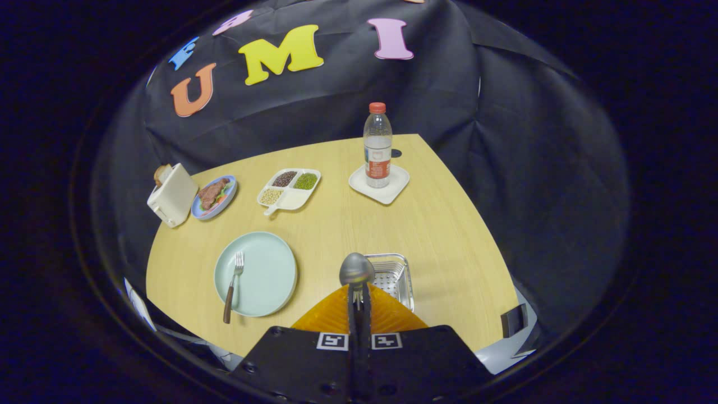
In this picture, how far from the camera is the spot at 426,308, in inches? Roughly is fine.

9

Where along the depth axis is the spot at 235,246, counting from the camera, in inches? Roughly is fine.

13

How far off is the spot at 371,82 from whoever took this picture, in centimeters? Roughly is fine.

59

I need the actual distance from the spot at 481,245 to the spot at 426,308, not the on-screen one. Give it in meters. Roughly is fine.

0.19

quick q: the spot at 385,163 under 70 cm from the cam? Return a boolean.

true

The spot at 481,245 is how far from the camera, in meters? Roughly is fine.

0.31

